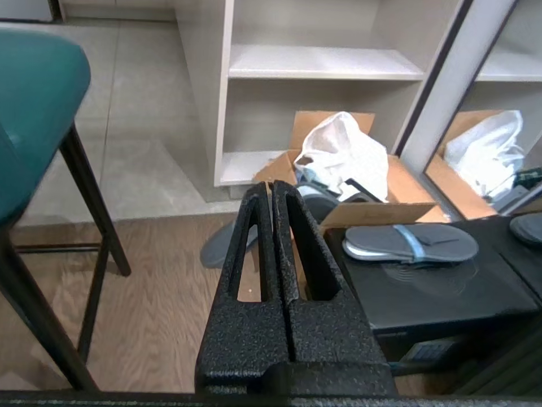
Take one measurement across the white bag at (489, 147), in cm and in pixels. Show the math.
True span ≈ 20.2 cm
Edge pixels: (475, 125), (512, 183)
Span in the image = √((512 - 475)² + (183 - 125)²) = 69 px
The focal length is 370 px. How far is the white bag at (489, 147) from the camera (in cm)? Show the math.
Depth = focal length × true span / span in the image = 370 × 20.2 / 69 = 108.3 cm
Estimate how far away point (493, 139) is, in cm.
102.4
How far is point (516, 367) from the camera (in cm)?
54.6
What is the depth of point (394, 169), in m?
1.043
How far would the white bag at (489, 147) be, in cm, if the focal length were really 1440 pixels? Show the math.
Depth = focal length × true span / span in the image = 1440 × 20.2 / 69 = 421.6 cm
